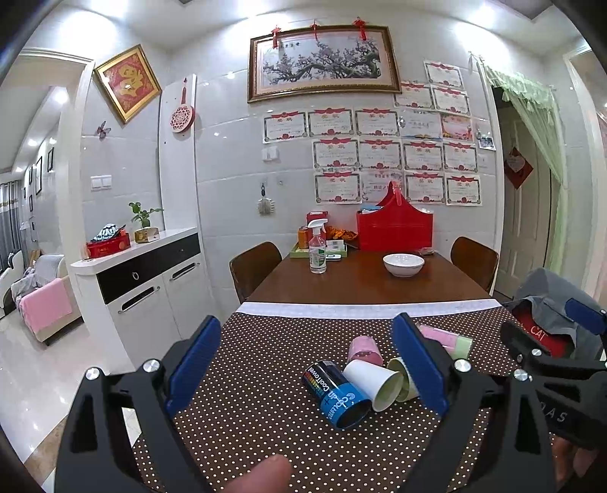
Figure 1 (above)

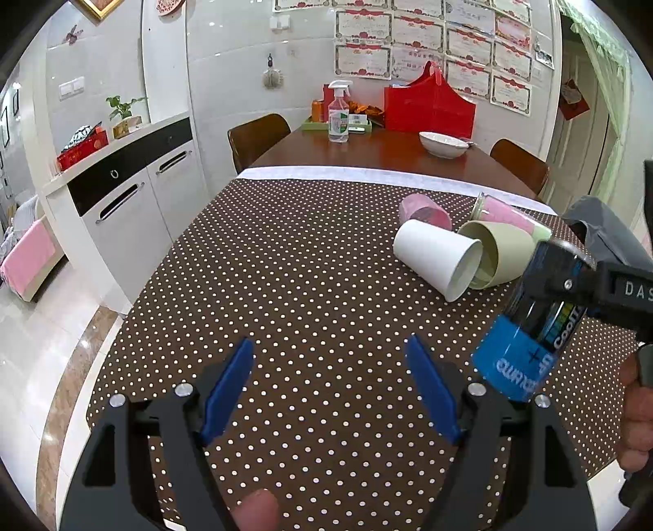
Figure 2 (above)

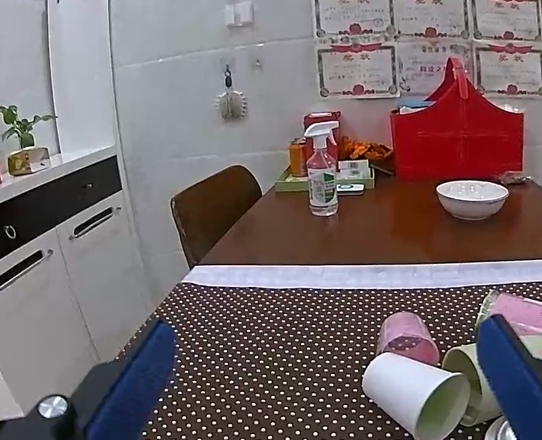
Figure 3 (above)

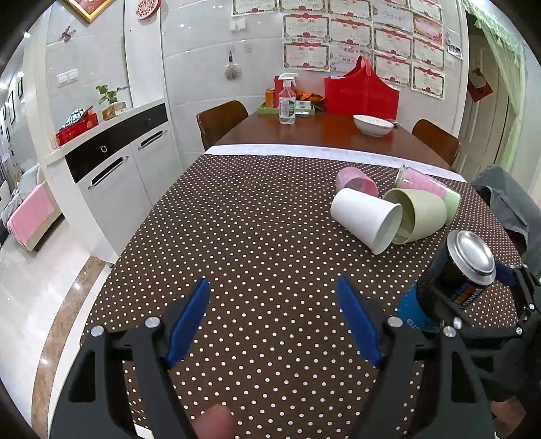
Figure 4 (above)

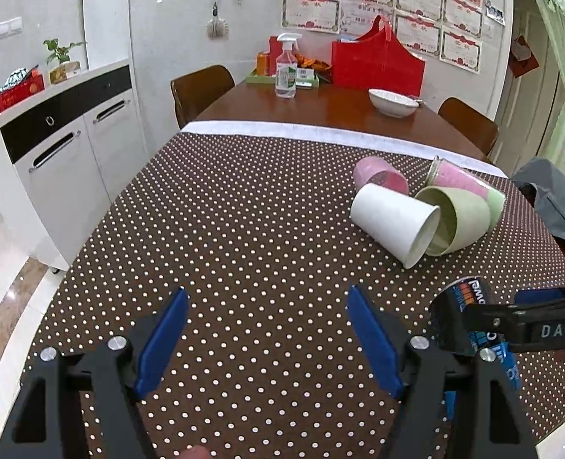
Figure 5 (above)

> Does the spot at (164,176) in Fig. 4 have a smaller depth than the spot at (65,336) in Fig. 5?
no
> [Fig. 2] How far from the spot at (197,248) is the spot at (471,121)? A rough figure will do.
~121 cm
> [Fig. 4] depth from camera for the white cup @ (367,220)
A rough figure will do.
~24 cm
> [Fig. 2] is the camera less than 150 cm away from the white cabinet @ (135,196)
yes
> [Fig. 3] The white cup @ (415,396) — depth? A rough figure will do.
~31 cm
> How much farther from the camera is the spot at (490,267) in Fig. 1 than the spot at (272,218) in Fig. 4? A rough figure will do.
48 cm
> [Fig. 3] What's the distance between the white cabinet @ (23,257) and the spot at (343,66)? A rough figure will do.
~124 cm
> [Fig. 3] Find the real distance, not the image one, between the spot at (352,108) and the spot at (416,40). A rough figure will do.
~33 cm
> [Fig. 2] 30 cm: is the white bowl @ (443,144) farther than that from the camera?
yes
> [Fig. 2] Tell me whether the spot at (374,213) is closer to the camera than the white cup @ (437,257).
no
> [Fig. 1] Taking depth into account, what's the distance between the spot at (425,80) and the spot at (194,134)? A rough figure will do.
~166 cm
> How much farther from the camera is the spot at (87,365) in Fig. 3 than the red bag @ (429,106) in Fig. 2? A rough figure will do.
51 cm
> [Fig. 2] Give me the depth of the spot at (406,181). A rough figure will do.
~50 cm
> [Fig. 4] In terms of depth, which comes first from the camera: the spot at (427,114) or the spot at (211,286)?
the spot at (211,286)
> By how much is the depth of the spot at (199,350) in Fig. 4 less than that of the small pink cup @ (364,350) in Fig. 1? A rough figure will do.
20 cm
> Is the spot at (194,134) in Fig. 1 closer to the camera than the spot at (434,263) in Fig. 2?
no
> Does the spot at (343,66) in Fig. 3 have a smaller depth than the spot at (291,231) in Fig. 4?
no
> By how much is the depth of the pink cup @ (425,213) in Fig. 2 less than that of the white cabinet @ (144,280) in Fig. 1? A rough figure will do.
75 cm
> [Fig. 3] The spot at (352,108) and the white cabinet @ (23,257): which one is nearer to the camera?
the white cabinet @ (23,257)
